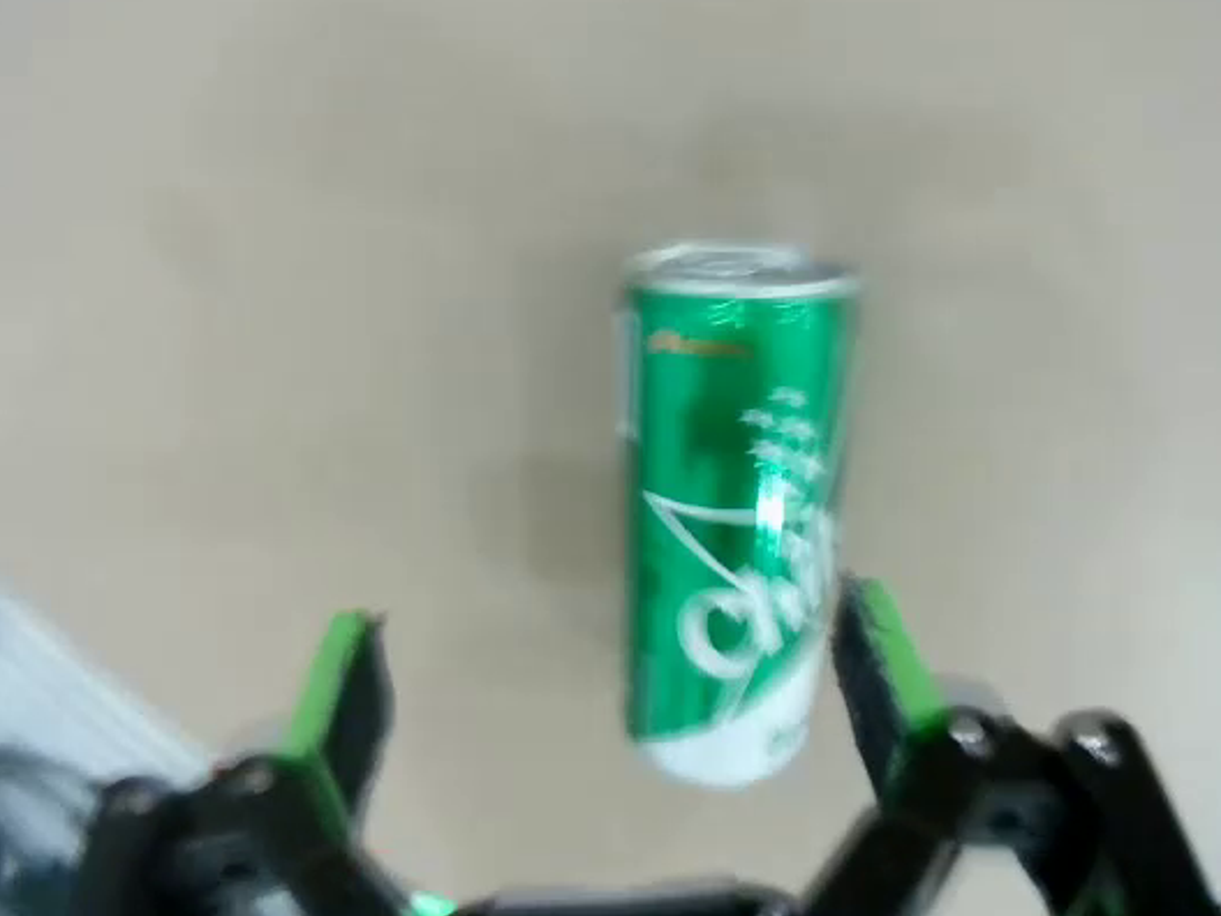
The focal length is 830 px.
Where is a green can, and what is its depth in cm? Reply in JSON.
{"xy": [734, 331], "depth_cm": 16.3}
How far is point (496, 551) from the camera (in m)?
0.236
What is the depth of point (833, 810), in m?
0.260
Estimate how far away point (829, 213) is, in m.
0.198
